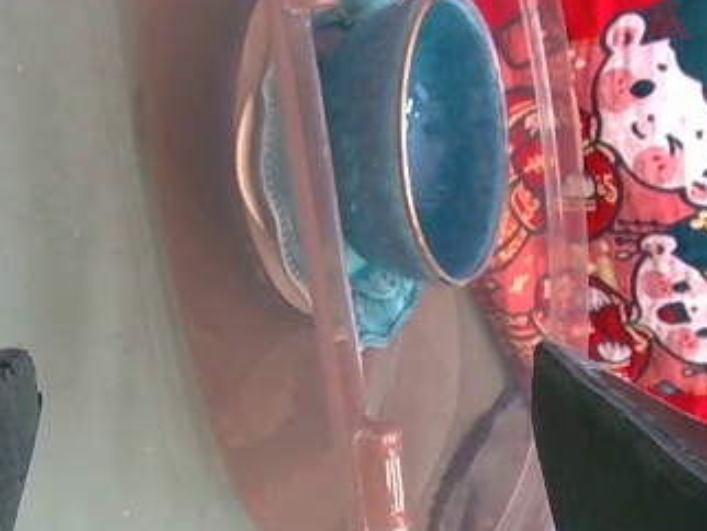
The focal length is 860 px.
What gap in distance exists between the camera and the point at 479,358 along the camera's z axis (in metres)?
0.733

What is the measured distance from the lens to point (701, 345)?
28.14 inches

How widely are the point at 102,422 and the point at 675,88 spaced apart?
47.0 centimetres

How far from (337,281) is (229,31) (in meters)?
0.144

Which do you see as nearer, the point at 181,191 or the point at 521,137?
the point at 181,191

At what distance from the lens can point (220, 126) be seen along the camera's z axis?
36.7 centimetres

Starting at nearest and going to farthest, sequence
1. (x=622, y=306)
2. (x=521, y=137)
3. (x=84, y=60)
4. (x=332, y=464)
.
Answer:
(x=332, y=464)
(x=84, y=60)
(x=521, y=137)
(x=622, y=306)

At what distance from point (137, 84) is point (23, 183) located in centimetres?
8.0

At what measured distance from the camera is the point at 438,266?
395 millimetres

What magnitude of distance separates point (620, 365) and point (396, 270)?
0.415 meters

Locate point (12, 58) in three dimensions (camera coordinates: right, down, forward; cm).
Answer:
(-12.3, -7.5, 29.8)

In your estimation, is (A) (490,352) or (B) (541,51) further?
(A) (490,352)

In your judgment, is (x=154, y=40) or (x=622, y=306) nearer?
(x=154, y=40)

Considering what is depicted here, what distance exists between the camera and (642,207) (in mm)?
667

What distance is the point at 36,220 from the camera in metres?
0.306

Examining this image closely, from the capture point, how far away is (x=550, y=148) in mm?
585

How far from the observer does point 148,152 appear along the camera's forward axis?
36.5cm

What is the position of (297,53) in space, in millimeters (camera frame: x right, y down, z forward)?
(-19, -70, 283)

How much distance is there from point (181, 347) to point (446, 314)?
324 mm

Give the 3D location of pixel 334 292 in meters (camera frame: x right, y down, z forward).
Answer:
(-0.007, 0.009, 0.295)

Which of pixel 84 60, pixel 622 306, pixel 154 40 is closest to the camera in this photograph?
pixel 84 60

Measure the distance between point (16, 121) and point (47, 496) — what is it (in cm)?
13.7

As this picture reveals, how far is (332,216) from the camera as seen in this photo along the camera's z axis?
29.0 centimetres
